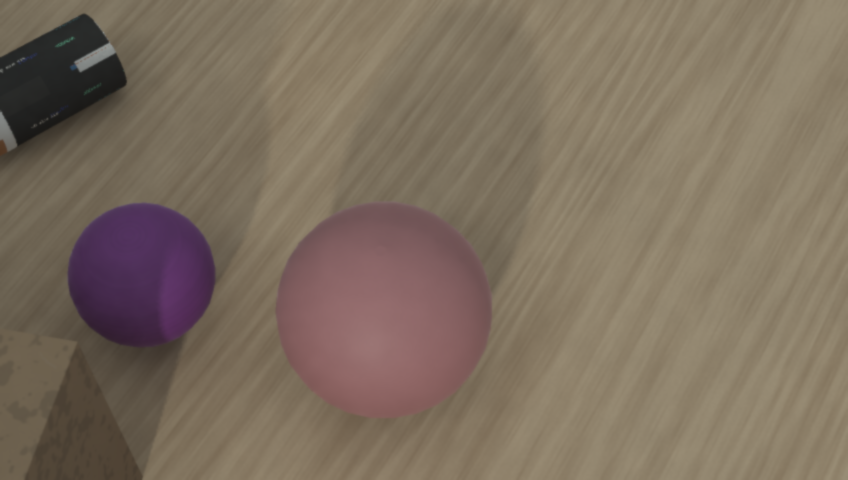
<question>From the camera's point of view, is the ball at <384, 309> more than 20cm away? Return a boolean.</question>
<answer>True</answer>
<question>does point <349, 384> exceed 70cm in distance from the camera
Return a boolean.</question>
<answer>False</answer>
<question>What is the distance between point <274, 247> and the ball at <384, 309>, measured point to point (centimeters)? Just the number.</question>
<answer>8.2</answer>
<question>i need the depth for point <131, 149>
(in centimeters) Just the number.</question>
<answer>40.1</answer>
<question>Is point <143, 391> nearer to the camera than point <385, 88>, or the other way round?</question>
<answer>point <143, 391></answer>
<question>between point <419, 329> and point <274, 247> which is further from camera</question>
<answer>point <274, 247></answer>
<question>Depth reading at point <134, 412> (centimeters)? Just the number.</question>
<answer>35.1</answer>
